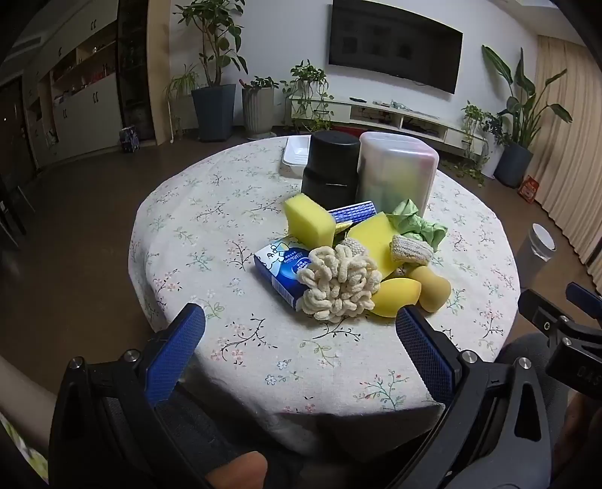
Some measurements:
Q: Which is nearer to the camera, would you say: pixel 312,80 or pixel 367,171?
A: Pixel 367,171.
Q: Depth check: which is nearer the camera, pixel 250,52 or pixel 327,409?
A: Pixel 327,409.
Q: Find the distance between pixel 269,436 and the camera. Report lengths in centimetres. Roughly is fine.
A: Approximately 15 centimetres.
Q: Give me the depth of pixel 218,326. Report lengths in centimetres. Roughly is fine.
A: Approximately 20 centimetres.
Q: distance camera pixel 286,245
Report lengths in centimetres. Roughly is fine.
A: Approximately 25 centimetres.
